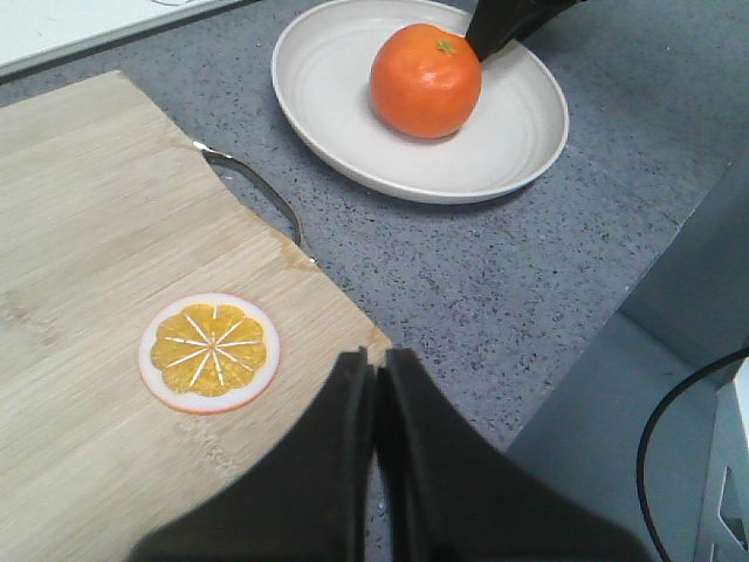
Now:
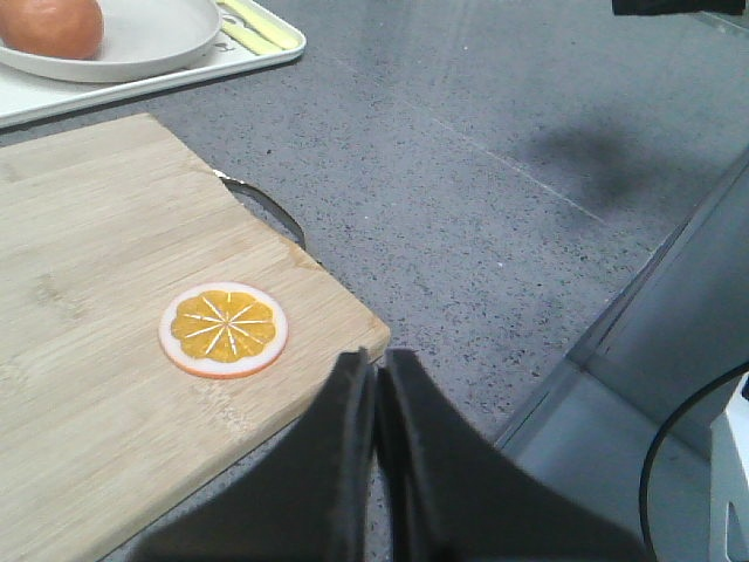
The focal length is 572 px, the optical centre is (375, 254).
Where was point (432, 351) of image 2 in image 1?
[437, 359]
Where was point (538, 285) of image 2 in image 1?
[554, 272]
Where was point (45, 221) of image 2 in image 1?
[6, 221]
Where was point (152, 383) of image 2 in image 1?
[133, 422]
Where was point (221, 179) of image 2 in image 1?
[204, 154]
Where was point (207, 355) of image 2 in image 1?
[192, 387]
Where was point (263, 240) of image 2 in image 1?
[252, 235]
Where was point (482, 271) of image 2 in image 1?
[494, 257]
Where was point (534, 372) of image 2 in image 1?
[545, 381]
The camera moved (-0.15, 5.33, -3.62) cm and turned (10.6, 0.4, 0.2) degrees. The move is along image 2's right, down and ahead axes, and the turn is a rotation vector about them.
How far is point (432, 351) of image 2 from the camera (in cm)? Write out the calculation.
In image 1: (437, 359)
Lens distortion: small
With the camera's turn undone = (437, 359) rotated by (-10.6, -0.4, -0.2) degrees = (437, 473)
Disparity in y = 473 − 351 = 122 px
Pixels from centre = 473 − 254 = 219 px
Depth = (focal length × move down − pixels from centre × move ahead) / disparity = (572 × 5.33 − 219 × (-3.62)) / 122 = (3048.76 − (-792.78)) / 122 = 3841.54 / 122 = 31.5 cm
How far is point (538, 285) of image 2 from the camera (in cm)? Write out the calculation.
In image 1: (554, 272)
Lens distortion: small
With the camera's turn undone = (554, 272) rotated by (-10.6, -0.4, -0.2) degrees = (554, 379)
Disparity in y = 379 − 285 = 94 px
Pixels from centre = 379 − 254 = 125 px
Depth = (focal length × move down − pixels from centre × move ahead) / disparity = (572 × 5.33 − 125 × (-3.62)) / 94 = (3048.76 − (-452.5)) / 94 = 3501.26 / 94 = 37.2 cm
